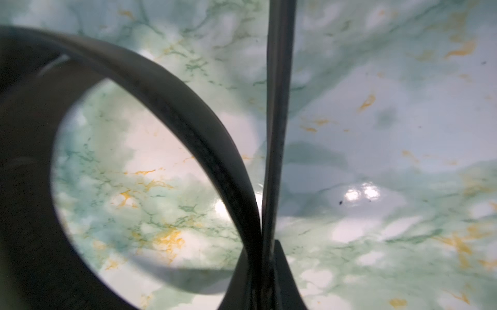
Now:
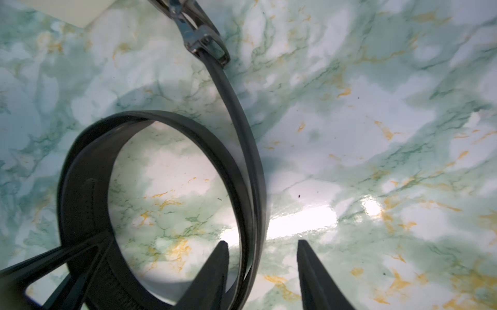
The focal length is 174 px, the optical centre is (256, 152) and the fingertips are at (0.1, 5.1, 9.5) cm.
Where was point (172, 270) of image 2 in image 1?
[161, 260]
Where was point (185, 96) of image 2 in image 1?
[183, 29]
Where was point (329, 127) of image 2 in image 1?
[416, 107]
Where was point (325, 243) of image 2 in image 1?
[363, 265]
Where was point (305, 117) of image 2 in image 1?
[378, 86]
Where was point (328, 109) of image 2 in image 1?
[423, 77]
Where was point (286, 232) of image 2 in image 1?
[311, 243]
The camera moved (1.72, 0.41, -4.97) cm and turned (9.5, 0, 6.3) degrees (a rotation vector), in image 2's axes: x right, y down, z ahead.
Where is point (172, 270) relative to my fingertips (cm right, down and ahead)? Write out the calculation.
In image 1: (161, 260)
Lens distortion: small
Corrected for the turn = (161, 260) rotated by (-9.5, 0, -6.3) degrees = (164, 317)
Parallax in y = 317 − 270 = 47 px
Pixels from centre = 317 − 152 = 165 px
Depth = (focal length × move down − pixels from centre × move ahead) ÷ parallax = (174 × 0.41 − 165 × (-4.97)) ÷ 47 = (71.34 − (-820.05)) ÷ 47 = 891.39 ÷ 47 = 19.0 cm
Right of the camera ≈ -9.2 cm
Down from the camera ≈ 12.1 cm
Offset = (right, down, depth) − fingertips = (-9.2, 12.1, 19.0) − (0.1, 5.1, 9.5) = (-9.3, 7.0, 9.5) cm
Between the fingers? no
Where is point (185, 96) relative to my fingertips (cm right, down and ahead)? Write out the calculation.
In image 1: (183, 29)
Lens distortion: small
Corrected for the turn = (183, 29) rotated by (-9.5, 0, -6.3) degrees = (179, 76)
Parallax in y = 76 − 96 = -20 px
Pixels from centre = 76 − 152 = -76 px
Depth = (focal length × move down − pixels from centre × move ahead) ÷ parallax = (174 × 0.41 − (-76) × (-4.97)) ÷ (-20) = (71.34 − 377.72) ÷ (-20) = -306.38 ÷ (-20) = 15.3 cm
Right of the camera ≈ -6.3 cm
Down from the camera ≈ -4.6 cm
Offset = (right, down, depth) − fingertips = (-6.3, -4.6, 15.3) − (0.1, 5.1, 9.5) = (-6.4, -9.7, 5.8) cm
Between the fingers? no
